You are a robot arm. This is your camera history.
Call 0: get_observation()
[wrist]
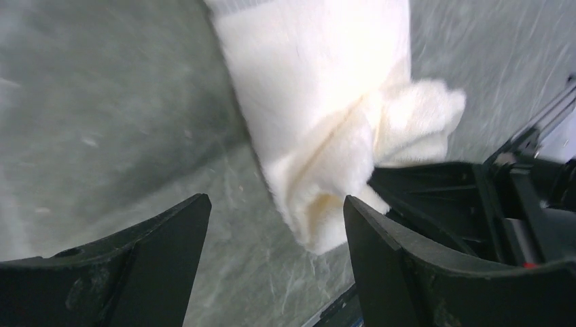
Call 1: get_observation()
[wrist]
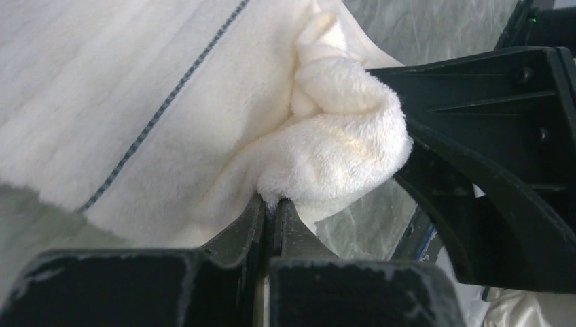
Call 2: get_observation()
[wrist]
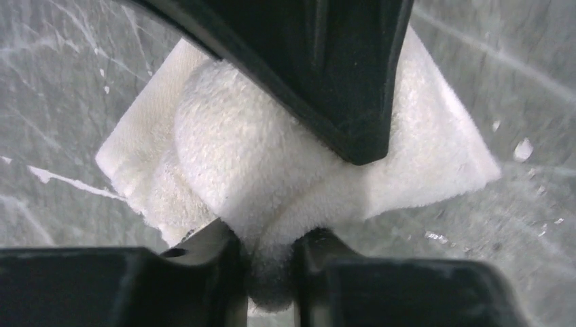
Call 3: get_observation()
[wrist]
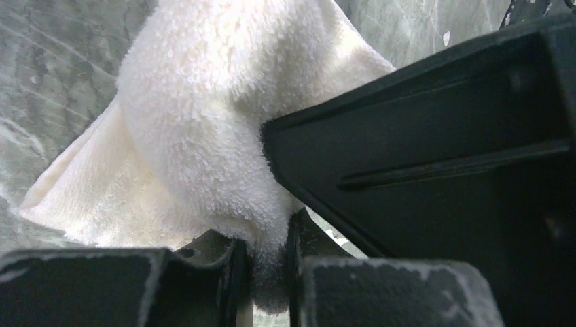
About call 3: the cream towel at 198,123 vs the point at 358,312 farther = cream towel at 198,123
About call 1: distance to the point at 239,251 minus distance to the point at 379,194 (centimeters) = -19.2
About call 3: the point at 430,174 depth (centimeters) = 7.2
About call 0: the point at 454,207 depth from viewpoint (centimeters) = 20.1
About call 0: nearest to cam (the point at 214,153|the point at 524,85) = point at 214,153
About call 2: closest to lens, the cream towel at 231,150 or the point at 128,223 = cream towel at 231,150
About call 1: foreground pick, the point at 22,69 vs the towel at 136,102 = point at 22,69
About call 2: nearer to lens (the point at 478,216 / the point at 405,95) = point at 405,95
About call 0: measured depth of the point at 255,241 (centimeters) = 21.4
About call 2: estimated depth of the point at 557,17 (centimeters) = 11.4
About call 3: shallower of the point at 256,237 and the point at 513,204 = point at 513,204
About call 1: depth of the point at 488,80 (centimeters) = 13.5
